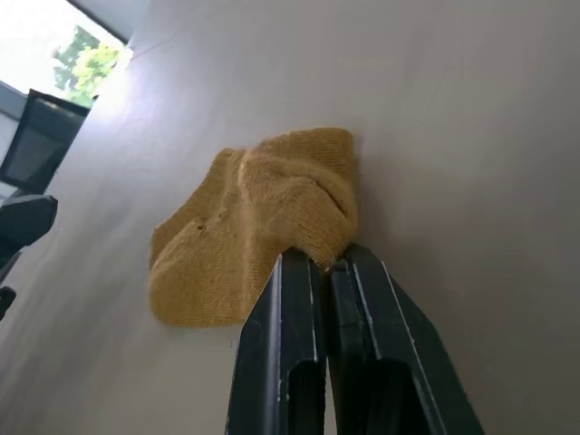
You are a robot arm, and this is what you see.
Work out how far the surface at <517, 187> is from the camera's viewpoint. -> I'd say 89 millimeters.
Give me the range from the camera to the surface at <521, 362>. -> Roughly 74 millimeters.
Would you say the surface at <276, 158> is behind the surface at <175, 42>, depth-wise, from the camera's view? (Y/N) -> N
Range to the surface at <250, 186>? -> About 107 millimeters from the camera.
What's the distance from my viewpoint to the surface at <557, 398>? -> Roughly 69 millimeters.
